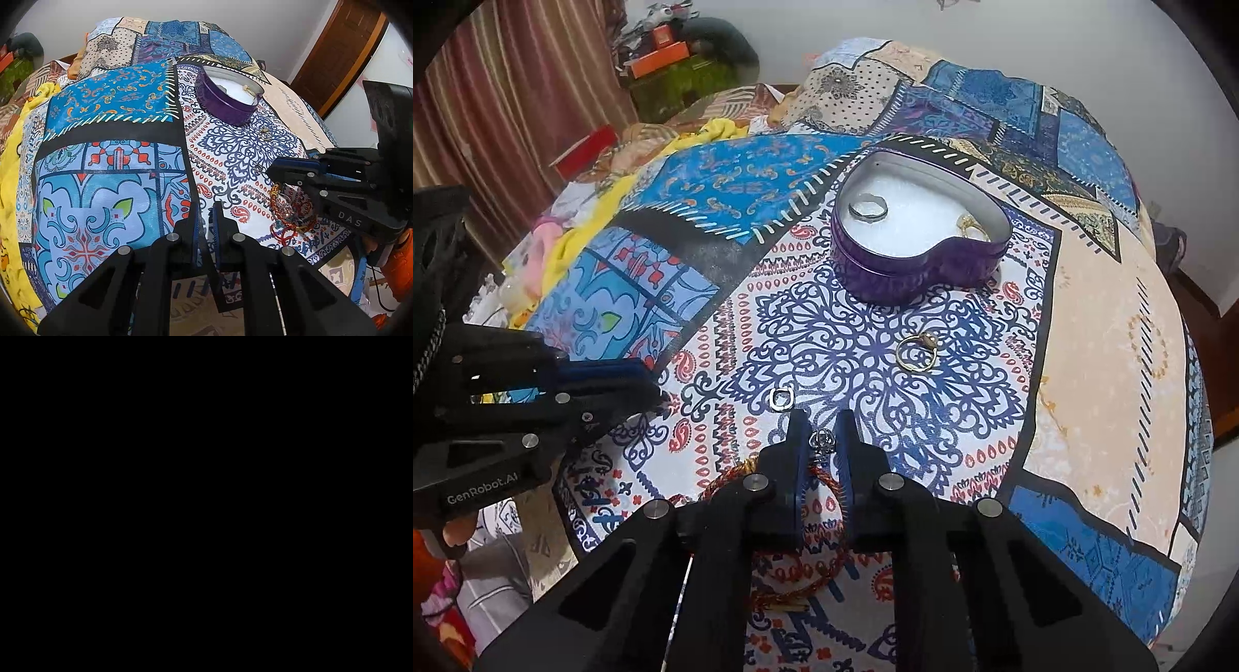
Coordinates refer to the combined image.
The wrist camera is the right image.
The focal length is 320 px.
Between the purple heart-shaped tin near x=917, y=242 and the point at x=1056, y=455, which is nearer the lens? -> point at x=1056, y=455
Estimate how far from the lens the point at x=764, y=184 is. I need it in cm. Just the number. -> 23.2
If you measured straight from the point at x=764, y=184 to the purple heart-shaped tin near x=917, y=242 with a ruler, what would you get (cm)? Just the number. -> 14.6
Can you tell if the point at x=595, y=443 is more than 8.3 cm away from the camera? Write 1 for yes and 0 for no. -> 1
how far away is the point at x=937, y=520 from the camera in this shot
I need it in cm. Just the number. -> 6.3
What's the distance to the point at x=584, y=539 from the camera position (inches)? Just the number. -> 3.5
